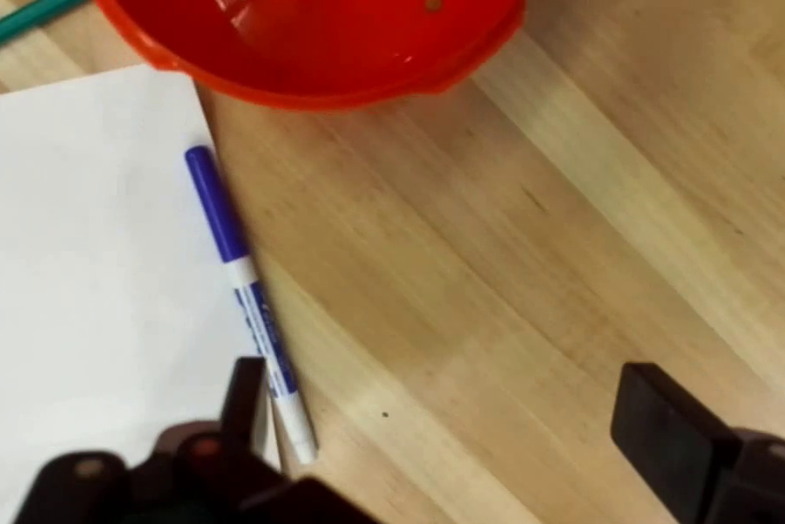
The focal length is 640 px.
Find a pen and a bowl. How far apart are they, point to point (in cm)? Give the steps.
Pen: pixel (253, 304), depth ≈ 26.2 cm
Bowl: pixel (326, 52), depth ≈ 25.1 cm
Gap in the image plane ≈ 10.3 cm
Depth gap = 26.2 - 25.1 = 1.1 cm
Distance = sqrt(gap in the image plane^2 + depth gap^2) = sqrt(10.3^2 + 1.1^2) = 10.4 cm
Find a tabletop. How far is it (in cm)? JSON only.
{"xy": [517, 262], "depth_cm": 26.2}
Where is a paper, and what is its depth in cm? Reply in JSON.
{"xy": [39, 288], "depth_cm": 27.5}
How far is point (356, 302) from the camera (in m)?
0.269
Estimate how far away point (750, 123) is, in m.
0.249
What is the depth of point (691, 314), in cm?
26.2
